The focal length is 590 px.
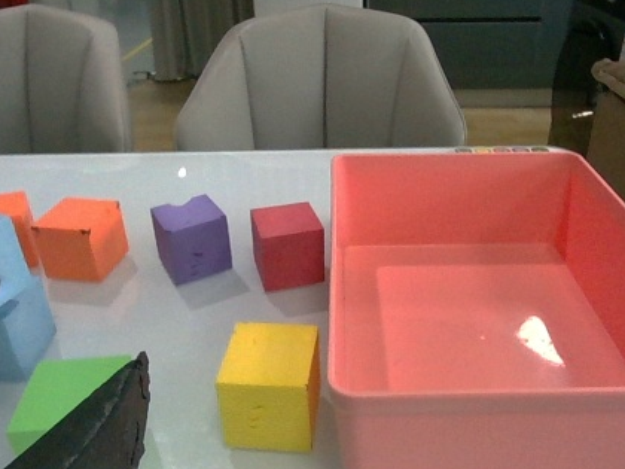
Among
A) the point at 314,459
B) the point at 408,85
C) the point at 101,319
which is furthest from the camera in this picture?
the point at 408,85

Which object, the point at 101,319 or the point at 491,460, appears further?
the point at 101,319

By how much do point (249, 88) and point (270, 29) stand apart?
0.110 m

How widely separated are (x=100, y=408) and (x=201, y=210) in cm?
51.3

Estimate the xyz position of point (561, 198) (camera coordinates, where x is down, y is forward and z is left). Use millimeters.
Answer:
(-37, 602, -255)

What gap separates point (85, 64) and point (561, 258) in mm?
843

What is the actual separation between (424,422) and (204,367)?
22.4cm

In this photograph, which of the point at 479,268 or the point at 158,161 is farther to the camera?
the point at 158,161

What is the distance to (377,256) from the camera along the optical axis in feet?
2.032

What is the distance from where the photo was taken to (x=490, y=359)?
48.2cm

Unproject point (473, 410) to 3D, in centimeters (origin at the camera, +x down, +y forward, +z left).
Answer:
(9.5, 31.8, -8.7)

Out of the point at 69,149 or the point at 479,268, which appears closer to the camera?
the point at 479,268

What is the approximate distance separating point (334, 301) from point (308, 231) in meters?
0.178

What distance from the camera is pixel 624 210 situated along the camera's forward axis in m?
0.482

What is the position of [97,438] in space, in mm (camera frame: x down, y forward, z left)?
(28, 81, 29)

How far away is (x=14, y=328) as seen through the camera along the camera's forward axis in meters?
0.454

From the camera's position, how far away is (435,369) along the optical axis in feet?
1.557

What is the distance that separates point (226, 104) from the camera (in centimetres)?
102.0

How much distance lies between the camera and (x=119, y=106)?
1024 millimetres

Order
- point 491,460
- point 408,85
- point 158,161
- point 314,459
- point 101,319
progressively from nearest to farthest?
1. point 491,460
2. point 314,459
3. point 101,319
4. point 158,161
5. point 408,85

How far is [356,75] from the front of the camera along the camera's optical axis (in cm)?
105.0

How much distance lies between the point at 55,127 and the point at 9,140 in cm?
10.7

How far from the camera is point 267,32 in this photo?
104.3cm
